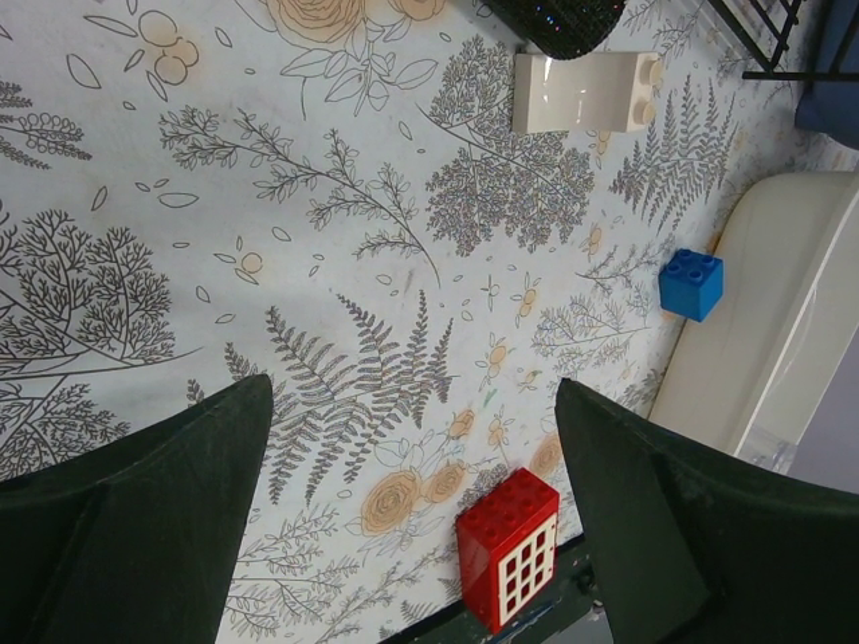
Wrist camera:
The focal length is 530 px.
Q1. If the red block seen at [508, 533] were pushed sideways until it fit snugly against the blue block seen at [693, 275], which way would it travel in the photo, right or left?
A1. Right.

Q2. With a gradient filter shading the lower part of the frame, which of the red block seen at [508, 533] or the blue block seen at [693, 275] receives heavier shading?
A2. The red block.

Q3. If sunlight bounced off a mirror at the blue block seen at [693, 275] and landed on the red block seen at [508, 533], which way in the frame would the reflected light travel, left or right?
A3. Left.

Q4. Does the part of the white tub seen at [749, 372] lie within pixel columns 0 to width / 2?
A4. No.

